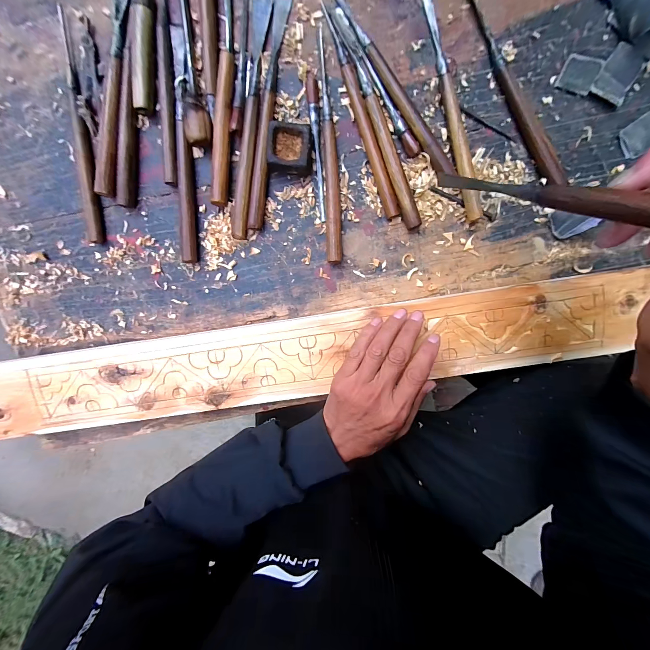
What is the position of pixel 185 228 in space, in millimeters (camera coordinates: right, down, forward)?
(-167, -115, 341)

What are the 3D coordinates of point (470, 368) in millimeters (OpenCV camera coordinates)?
(177, 53, 347)

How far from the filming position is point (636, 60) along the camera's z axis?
0.325 metres

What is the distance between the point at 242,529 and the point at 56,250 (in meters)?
0.407

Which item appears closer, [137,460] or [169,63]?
[169,63]

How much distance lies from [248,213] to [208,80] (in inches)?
5.88

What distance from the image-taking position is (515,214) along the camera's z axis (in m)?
0.348

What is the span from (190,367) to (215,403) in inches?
2.11

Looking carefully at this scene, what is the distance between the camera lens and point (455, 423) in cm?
42.1

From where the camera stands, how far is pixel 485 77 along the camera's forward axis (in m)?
0.330

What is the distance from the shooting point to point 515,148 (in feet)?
1.115

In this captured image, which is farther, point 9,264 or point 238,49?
point 9,264

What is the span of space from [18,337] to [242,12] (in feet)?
1.590

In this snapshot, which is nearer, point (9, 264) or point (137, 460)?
point (9, 264)

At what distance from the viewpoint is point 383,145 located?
32.7cm

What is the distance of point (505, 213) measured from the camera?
0.348 m

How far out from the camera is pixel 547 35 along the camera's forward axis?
1.060ft

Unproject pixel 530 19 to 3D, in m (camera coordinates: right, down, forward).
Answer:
(0.231, -0.343, 0.321)

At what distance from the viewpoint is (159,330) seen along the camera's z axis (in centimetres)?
37.4

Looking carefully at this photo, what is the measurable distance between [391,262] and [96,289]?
0.380 meters

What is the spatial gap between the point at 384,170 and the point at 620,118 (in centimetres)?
28.6
